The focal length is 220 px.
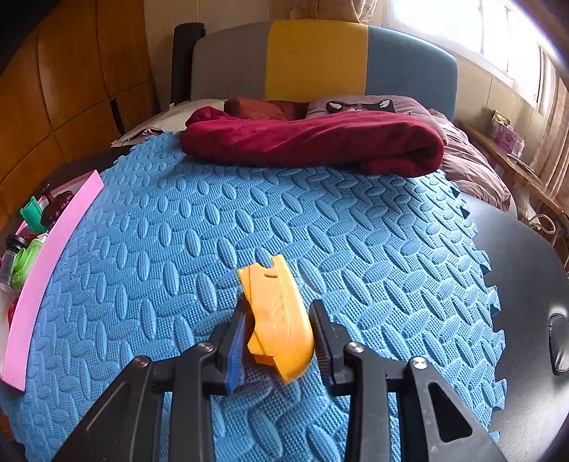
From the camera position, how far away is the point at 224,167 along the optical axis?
0.237m

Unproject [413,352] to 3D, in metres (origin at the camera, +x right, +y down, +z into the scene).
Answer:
(0.083, 0.065, 0.106)

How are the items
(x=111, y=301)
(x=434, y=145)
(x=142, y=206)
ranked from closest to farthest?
(x=111, y=301) < (x=434, y=145) < (x=142, y=206)

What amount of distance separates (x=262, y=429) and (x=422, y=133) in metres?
0.267

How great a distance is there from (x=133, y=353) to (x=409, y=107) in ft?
2.306

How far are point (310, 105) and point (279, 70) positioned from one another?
8.01 inches

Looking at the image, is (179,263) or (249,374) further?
(179,263)

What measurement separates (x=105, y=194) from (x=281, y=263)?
0.273 metres

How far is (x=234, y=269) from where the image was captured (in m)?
0.147

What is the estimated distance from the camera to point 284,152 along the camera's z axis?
21.5cm

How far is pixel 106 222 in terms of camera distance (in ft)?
0.607

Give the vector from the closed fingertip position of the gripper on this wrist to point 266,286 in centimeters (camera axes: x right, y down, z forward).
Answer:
(-0.8, -1.6, -1.8)

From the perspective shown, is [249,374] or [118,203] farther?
[118,203]

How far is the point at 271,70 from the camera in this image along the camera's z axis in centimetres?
62.5

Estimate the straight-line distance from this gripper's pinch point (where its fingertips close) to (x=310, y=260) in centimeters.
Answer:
4.1

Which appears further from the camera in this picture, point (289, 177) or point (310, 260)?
point (289, 177)

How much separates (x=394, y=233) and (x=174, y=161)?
11.06 inches

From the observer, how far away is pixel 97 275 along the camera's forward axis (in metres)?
0.140

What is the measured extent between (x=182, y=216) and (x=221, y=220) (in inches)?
1.57

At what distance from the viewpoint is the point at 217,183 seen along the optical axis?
0.708 ft

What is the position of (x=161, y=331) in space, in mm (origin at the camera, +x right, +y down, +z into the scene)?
(-75, 53, 116)

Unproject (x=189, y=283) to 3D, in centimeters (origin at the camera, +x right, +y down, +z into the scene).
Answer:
(-6.2, 2.5, 13.9)

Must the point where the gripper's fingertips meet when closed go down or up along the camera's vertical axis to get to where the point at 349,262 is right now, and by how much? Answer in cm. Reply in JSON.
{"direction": "up", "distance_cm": 2.6}

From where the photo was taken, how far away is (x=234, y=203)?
19.3 cm

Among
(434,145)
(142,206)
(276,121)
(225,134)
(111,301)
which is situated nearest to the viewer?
(111,301)

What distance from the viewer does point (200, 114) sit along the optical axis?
0.301 m

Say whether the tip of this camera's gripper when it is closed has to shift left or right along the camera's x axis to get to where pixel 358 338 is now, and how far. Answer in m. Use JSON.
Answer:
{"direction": "right", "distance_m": 0.045}
